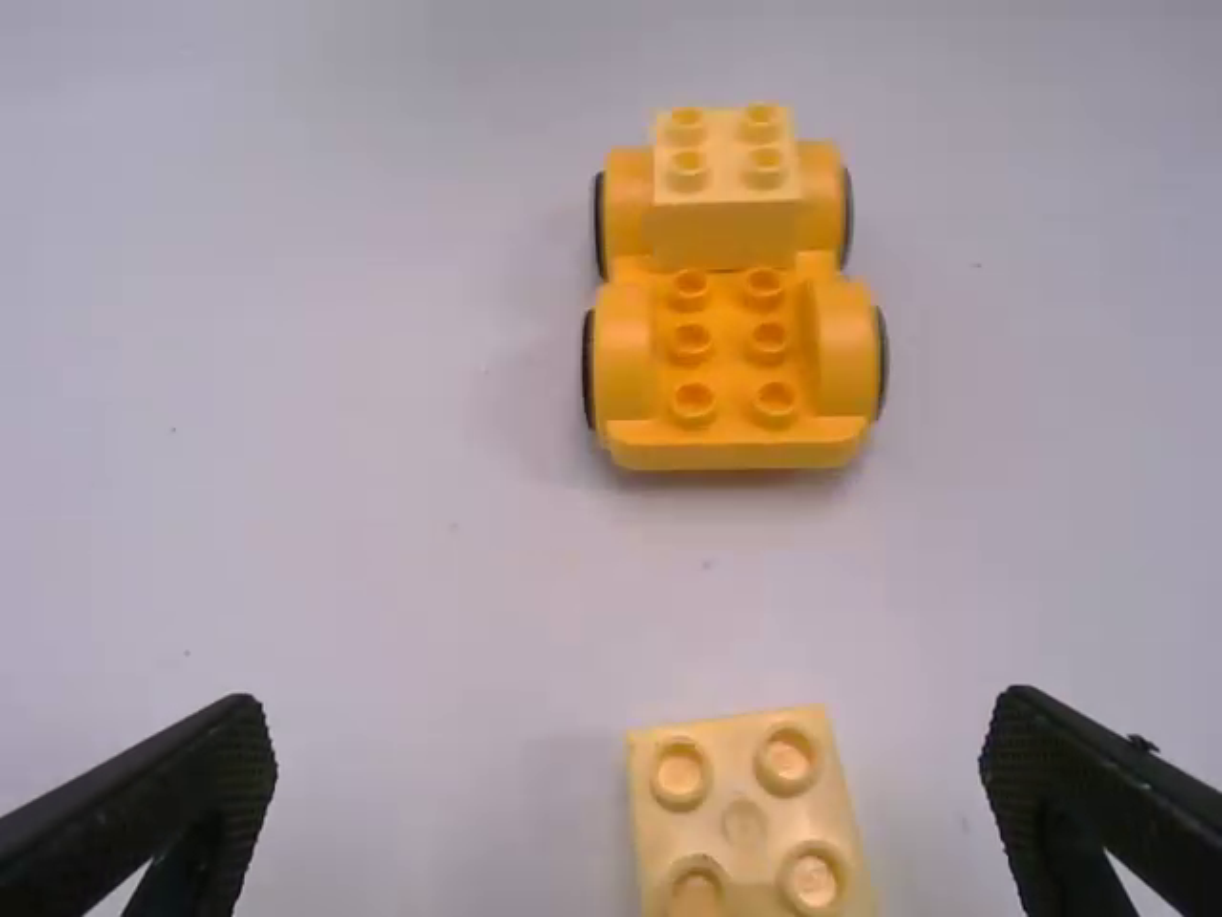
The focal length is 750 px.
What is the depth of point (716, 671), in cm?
14.0
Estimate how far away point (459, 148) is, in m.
0.24
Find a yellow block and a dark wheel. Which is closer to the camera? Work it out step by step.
Yellow block: pixel (745, 830), depth ~ 10.3 cm
Dark wheel: pixel (600, 256), depth ~ 18.4 cm
Depths: 10.3 < 18.4
Closer: yellow block
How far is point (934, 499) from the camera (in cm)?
15.7
